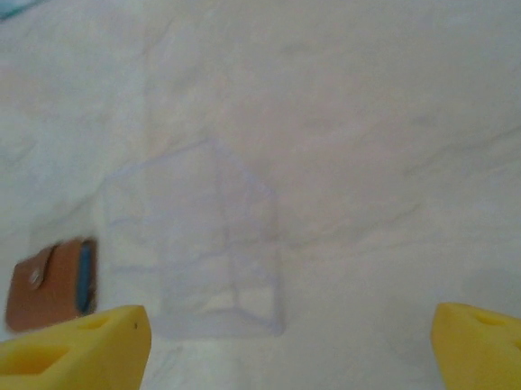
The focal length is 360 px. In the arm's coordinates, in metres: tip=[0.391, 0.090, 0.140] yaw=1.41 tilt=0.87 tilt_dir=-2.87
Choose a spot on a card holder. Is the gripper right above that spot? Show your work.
Card holder: at (45, 285)
Spot straight below the gripper: (390, 311)
Offset right in the picture ≈ -0.307 m
Offset up in the picture ≈ 0.022 m
Picture right, in the arm's axes = (cos(yaw), sin(yaw)) = (cos(1.41), sin(1.41)) = (0.160, 0.987)
Picture up, in the arm's axes = (-sin(yaw), cos(yaw)) = (-0.987, 0.160)
Move = offset right * picture right + offset up * picture up = -0.307 * (0.160, 0.987) + 0.022 * (-0.987, 0.160) = (-0.071, -0.299) m
New position = tip + move = (0.391, 0.090) + (-0.071, -0.299) = (0.320, -0.209) m
Distance to move = sqrt((-0.071)^2 + (-0.299)^2) = 0.307 m
Lined up (within 0.02 m)? 0.307 >= 0.02, so no
